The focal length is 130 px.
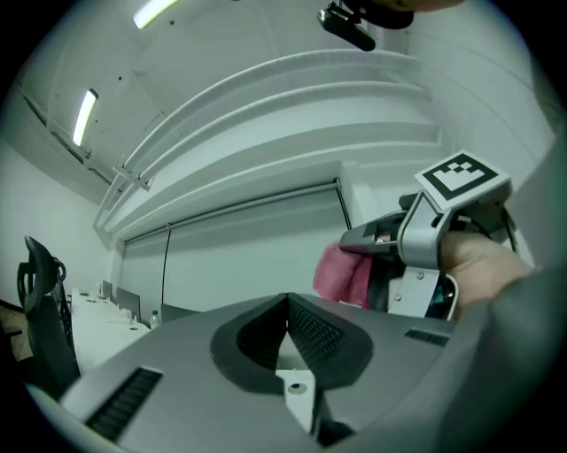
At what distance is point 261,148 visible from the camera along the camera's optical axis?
2.705ft

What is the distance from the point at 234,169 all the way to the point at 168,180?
763 mm

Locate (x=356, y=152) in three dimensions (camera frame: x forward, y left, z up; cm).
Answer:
(73.5, -46.2, 48.0)

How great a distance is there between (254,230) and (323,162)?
0.640m

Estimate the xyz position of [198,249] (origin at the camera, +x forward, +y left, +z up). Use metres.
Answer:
(1.021, 0.740, -0.189)

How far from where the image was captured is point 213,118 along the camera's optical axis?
4.363 feet

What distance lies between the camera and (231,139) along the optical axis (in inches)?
36.47

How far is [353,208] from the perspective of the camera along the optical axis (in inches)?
27.54

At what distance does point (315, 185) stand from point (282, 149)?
344mm

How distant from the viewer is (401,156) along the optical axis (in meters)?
0.649

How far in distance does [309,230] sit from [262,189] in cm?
43.7

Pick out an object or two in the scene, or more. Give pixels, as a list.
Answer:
- cloth [345, 272]

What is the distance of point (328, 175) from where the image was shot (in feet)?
2.735

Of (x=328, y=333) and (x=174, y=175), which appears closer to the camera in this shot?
(x=328, y=333)

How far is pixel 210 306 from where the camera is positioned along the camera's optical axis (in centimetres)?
81.6

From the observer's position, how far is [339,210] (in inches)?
32.46

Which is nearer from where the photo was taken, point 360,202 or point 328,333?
point 328,333

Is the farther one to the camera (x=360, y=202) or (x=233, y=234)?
(x=233, y=234)
